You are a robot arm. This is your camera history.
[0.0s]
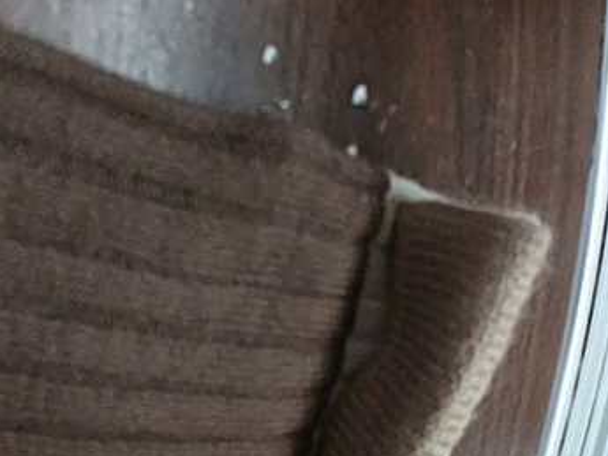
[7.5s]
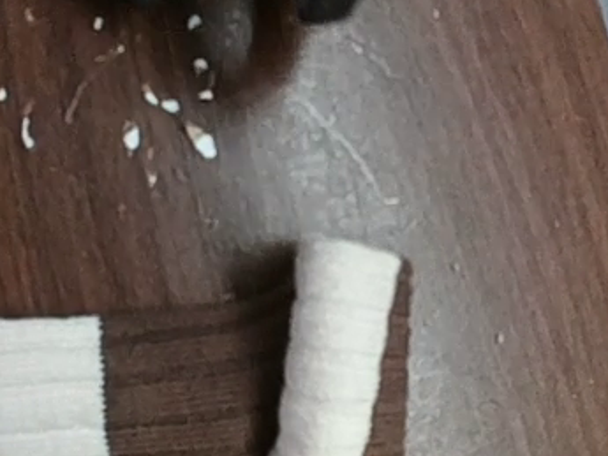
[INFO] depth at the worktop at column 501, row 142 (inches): 4.7
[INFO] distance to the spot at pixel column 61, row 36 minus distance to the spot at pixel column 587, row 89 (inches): -1.2
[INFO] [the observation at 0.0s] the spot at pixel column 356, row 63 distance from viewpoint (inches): 3.3
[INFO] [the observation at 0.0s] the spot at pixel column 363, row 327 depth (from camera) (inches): 3.4
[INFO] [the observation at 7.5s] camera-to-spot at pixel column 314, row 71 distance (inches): 4.3
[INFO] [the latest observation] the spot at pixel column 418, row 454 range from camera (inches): 4.2
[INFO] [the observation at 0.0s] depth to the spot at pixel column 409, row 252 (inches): 3.3
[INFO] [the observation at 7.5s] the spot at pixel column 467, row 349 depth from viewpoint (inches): 4.4
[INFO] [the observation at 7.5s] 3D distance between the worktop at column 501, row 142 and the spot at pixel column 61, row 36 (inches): 3.5
